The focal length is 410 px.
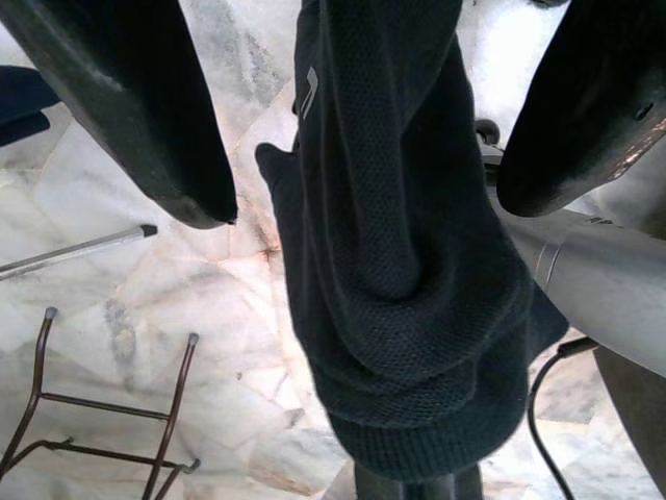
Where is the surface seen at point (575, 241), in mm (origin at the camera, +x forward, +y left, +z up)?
(302, -176, 10)

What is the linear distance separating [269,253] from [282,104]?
1.153 ft

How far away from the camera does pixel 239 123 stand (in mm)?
862

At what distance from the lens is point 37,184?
93.9 centimetres

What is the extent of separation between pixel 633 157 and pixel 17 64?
108.7 centimetres

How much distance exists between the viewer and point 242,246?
3.300 ft

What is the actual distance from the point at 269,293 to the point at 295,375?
0.306 metres

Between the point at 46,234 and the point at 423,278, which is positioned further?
the point at 46,234

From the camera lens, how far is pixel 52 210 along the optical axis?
0.968 m

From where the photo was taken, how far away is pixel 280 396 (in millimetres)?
1284

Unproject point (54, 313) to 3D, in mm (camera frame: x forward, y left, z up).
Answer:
(1110, 755, -155)

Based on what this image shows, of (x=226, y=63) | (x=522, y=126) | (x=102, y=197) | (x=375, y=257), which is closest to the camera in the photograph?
(x=375, y=257)

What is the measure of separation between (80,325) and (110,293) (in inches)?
6.50

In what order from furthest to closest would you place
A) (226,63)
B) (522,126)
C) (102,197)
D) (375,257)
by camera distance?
(102,197)
(226,63)
(522,126)
(375,257)

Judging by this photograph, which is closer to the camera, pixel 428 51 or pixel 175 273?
pixel 428 51

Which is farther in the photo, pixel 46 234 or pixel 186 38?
pixel 46 234

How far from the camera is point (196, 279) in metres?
1.056

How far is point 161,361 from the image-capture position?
3.982 feet

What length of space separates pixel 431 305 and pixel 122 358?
4.394 ft

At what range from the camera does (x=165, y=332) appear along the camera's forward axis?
1.149 m

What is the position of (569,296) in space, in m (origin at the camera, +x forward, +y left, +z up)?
(0.298, -0.169, -0.029)

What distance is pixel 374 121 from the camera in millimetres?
66

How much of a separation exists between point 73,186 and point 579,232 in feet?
3.318
